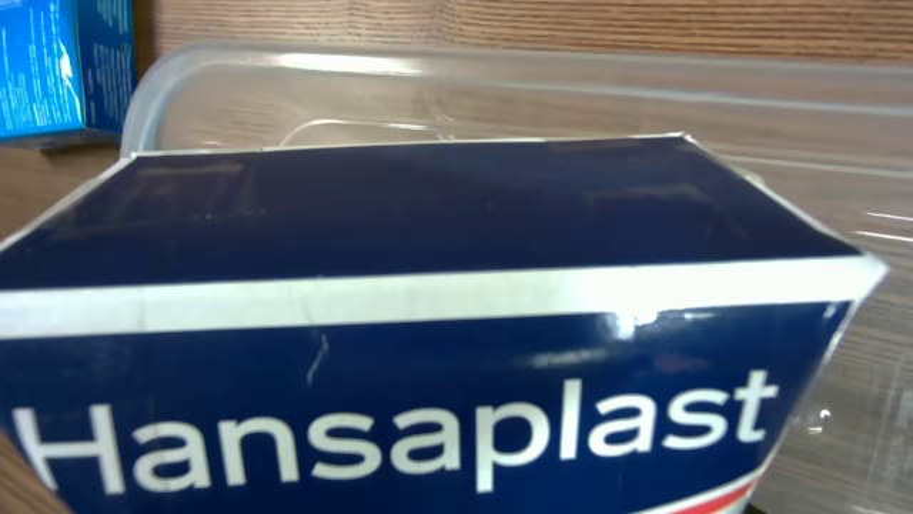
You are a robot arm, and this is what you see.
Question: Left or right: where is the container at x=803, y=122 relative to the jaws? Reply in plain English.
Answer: Compared with the jaws, the container at x=803, y=122 is off to the right.

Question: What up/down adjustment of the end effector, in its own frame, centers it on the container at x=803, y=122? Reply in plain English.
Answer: The TCP, moving up or down in the gripper's own frame to center on the container at x=803, y=122, needs to go 0.050m up.

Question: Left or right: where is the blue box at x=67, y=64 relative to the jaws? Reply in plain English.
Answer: Compared with the jaws, the blue box at x=67, y=64 is off to the left.

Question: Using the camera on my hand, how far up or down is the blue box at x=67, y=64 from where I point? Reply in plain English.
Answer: For the arm to point straight at the blue box at x=67, y=64, its up/down shift in the gripper's own frame is 0.064m up.

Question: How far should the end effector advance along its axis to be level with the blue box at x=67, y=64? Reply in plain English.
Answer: Depth-wise, along the approach, the blue box at x=67, y=64 lies in front of the fingers by 0.141m.

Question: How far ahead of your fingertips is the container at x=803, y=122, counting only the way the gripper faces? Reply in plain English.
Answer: The fingertips would come level with the container at x=803, y=122 after a forward move of 0.072m.

